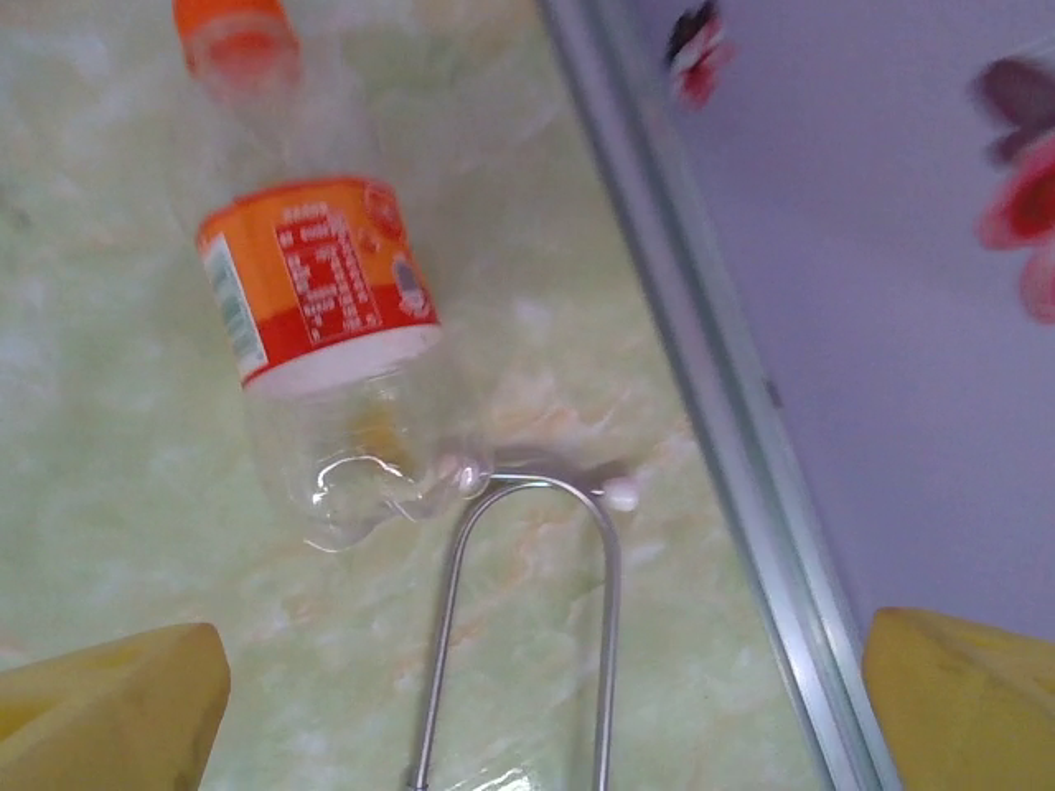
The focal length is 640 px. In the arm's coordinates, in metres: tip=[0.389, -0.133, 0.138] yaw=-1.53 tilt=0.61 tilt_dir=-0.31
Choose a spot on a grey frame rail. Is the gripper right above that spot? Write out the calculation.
Grey frame rail: at (709, 396)
Spot straight below the gripper: (457, 558)
Gap right in the image ≈ 0.097 m
Gap up in the image ≈ 0.055 m
Image right, in the arm's axes = (cos(yaw), sin(yaw)) = (cos(-1.53), sin(-1.53)) = (0.041, -0.999)
Image up, in the arm's axes = (-sin(yaw), cos(yaw)) = (0.999, 0.041)
Move = gap right × image right + gap up × image up = 0.097 × (0.041, -0.999) + 0.055 × (0.999, 0.041) = (0.059, -0.095) m
New position = tip + move = (0.389, -0.133) + (0.059, -0.095) = (0.448, -0.228) m
Length of the move = √(0.059² + (-0.095)²) = 0.112 m
Lined up (within 0.02 m)? 0.112 ≥ 0.02, so no
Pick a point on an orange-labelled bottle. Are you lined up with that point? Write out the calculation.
Orange-labelled bottle: at (322, 330)
Spot straight below the gripper: (457, 558)
Gap right in the image ≈ -0.038 m
Gap up in the image ≈ 0.061 m
Image right, in the arm's axes = (cos(yaw), sin(yaw)) = (cos(-1.53), sin(-1.53)) = (0.041, -0.999)
Image up, in the arm's axes = (-sin(yaw), cos(yaw)) = (0.999, 0.041)
Move = gap right × image right + gap up × image up = -0.038 × (0.041, -0.999) + 0.061 × (0.999, 0.041) = (0.059, 0.040) m
New position = tip + move = (0.389, -0.133) + (0.059, 0.040) = (0.448, -0.093) m
Length of the move = √(0.059² + 0.040²) = 0.071 m
Lined up (within 0.02 m)? 0.071 ≥ 0.02, so no
